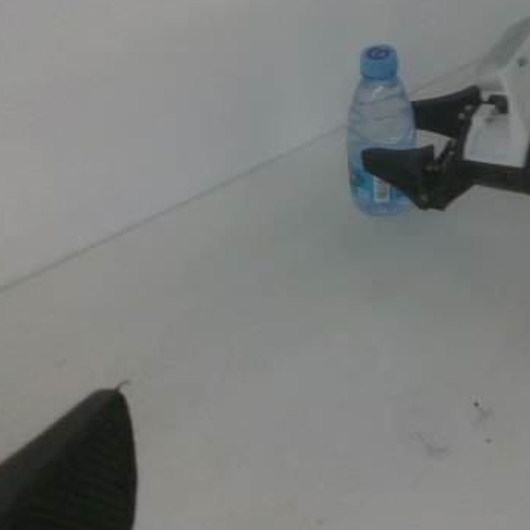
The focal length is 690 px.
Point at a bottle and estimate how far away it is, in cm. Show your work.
Position in the image: (379, 115)
Edges: (381, 45), (381, 215)
Apparent size = 215 - 45 = 170 px
True size ≈ 16.2 cm
Distance = focal length * true size / apparent size = 690 * 16.2 / 170 = 65.8 cm
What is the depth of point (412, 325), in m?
0.589
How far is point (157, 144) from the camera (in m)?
0.672
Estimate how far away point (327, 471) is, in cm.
50.6
